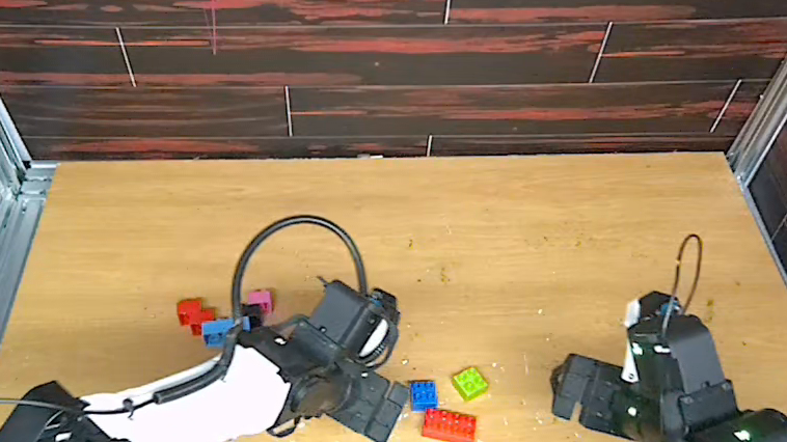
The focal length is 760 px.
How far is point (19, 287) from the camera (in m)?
1.098
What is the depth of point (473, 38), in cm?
105.7
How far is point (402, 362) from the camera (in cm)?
100.8
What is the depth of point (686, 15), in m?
1.036
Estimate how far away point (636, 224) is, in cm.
115.9
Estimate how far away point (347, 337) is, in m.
0.717
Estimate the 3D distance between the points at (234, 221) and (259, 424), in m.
0.590
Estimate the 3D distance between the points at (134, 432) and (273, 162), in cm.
78.8
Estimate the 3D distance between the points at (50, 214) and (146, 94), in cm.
24.1
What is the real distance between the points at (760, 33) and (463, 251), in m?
0.511
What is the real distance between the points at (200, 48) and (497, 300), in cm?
55.3
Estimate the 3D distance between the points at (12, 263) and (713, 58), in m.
1.071
